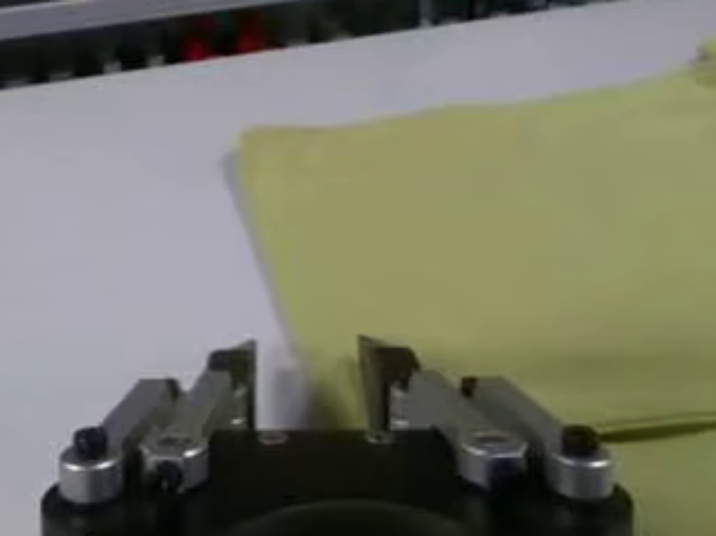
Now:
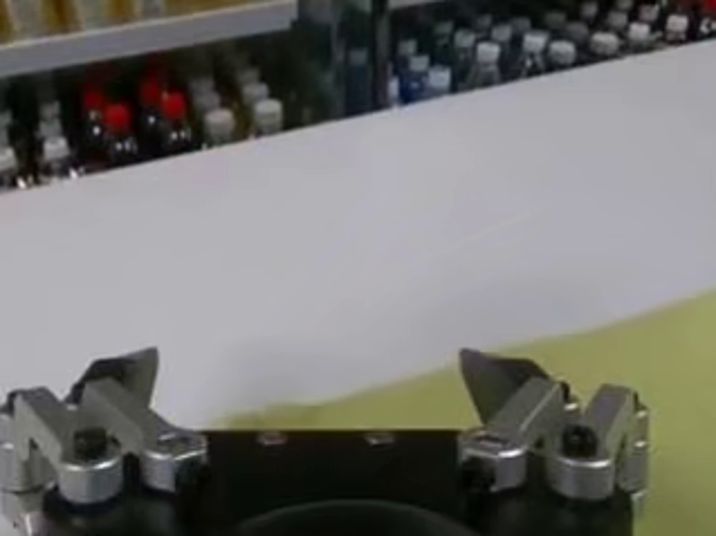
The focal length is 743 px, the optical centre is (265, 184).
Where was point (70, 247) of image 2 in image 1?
[157, 110]
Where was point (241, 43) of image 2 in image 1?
[335, 3]
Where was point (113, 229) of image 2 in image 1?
[193, 99]
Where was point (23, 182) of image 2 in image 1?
hidden
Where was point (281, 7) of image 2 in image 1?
out of view
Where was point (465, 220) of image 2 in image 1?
[497, 101]
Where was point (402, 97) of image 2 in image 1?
hidden
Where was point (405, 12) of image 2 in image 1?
out of view
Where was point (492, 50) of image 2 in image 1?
hidden
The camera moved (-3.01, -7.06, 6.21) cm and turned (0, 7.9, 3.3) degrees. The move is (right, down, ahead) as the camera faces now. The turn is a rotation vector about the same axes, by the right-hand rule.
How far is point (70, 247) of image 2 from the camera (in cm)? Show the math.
In image 1: (157, 110)
Lens distortion: small
With the camera's turn undone = (157, 110) rotated by (0, -7.9, -3.3) degrees = (45, 117)
Disparity in y = 117 − 247 = -130 px
Pixels from centre = 117 − 184 = -67 px
Depth = (focal length × move down − pixels from centre × move ahead) / disparity = (743 × (-7.06) − (-67) × 6.21) / (-130) = (-5245.58 − (-416.07)) / (-130) = -4829.51 / (-130) = 37.2 cm
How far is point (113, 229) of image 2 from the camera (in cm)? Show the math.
In image 1: (193, 99)
Lens distortion: small
With the camera's turn undone = (193, 99) rotated by (0, -7.9, -3.3) degrees = (83, 104)
Disparity in y = 104 − 229 = -125 px
Pixels from centre = 104 − 184 = -80 px
Depth = (focal length × move down − pixels from centre × move ahead) / disparity = (743 × (-7.06) − (-80) × 6.21) / (-125) = (-5245.58 − (-496.8)) / (-125) = -4748.78 / (-125) = 38.0 cm
